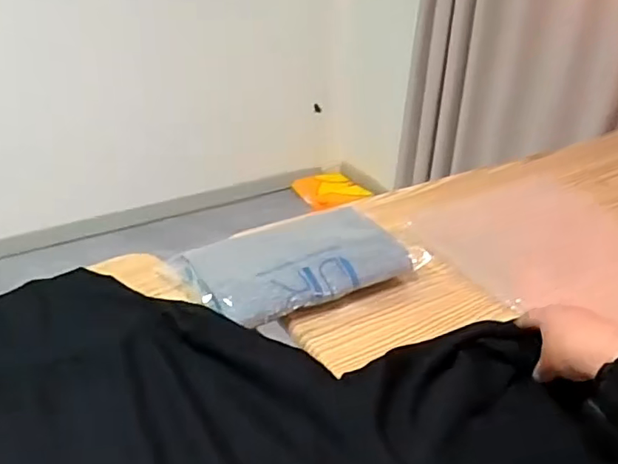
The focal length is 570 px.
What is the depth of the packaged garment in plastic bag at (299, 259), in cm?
67.3
